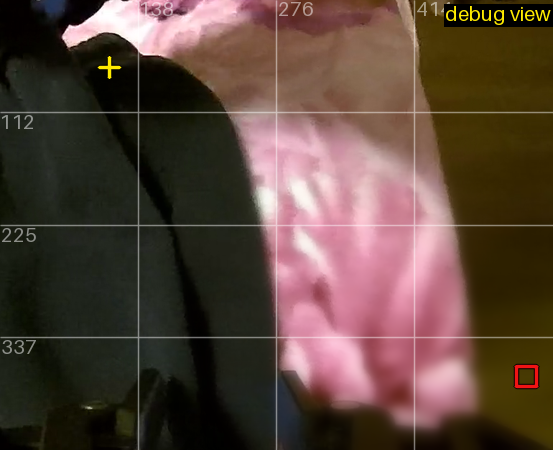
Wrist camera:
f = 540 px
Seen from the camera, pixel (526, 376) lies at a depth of 75.9 cm.
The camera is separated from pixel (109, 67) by 24.4 cm.
